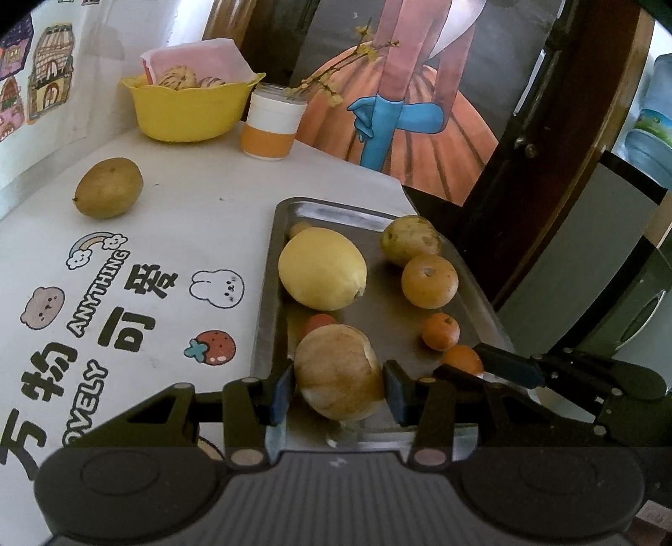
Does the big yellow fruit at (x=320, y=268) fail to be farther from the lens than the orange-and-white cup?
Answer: yes
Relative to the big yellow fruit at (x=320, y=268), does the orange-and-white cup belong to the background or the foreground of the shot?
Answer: the background
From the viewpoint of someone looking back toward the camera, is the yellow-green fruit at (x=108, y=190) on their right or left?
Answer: right
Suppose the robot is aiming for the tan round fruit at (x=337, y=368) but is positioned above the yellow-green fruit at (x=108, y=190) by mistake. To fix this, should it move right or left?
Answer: right
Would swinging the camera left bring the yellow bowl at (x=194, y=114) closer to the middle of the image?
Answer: yes
